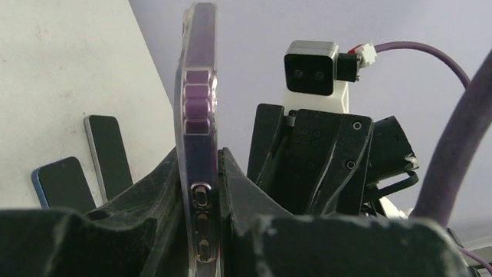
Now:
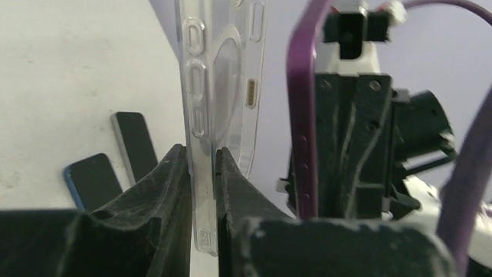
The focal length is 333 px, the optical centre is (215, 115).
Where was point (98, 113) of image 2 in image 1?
[71, 116]
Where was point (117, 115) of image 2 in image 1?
[90, 118]
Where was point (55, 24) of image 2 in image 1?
[32, 22]
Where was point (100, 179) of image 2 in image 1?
[69, 183]
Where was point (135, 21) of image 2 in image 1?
[114, 23]
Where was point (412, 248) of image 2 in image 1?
on the gripper
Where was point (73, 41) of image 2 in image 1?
[49, 40]
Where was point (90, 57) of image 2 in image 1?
[66, 58]
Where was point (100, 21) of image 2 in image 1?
[78, 22]
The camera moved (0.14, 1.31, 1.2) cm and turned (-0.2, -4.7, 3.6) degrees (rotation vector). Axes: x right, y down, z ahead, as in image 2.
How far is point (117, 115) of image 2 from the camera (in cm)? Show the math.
Match in image 1: (90, 118)
Lens distortion: small
Corrected for the turn = (90, 118) rotated by (0.2, 4.7, -3.6) degrees = (121, 124)
Shift in y = 124 − 115 = 9 px, too small to triangulate
Estimated depth ≈ 49.3 cm
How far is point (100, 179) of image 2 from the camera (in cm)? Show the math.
Match in image 1: (69, 183)
Lens distortion: small
Corrected for the turn = (69, 183) rotated by (0.2, 4.7, -3.6) degrees = (105, 188)
Shift in y = 188 − 179 = 9 px, too small to triangulate
Estimated depth ≈ 41.2 cm
